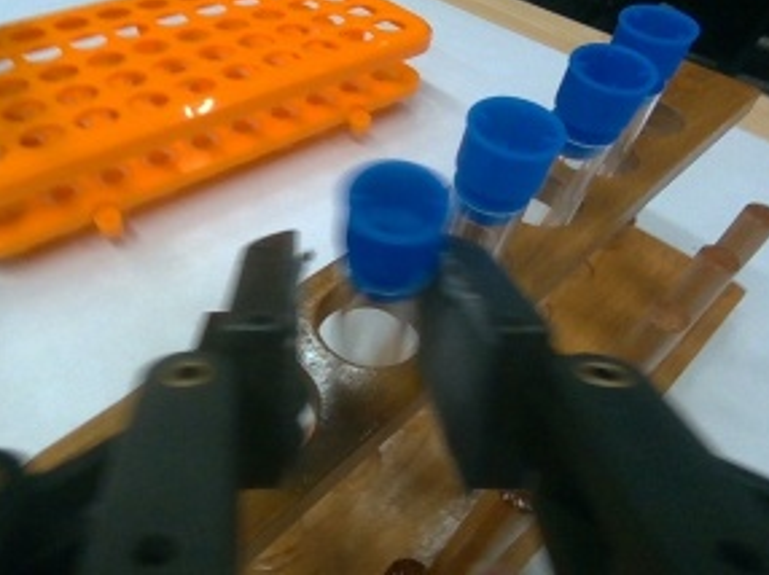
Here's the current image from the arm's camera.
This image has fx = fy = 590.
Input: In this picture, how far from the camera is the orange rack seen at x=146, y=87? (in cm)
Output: 25.1 cm
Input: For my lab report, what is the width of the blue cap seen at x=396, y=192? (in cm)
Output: 1.2 cm
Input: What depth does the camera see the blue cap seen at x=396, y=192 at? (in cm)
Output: 7.3 cm
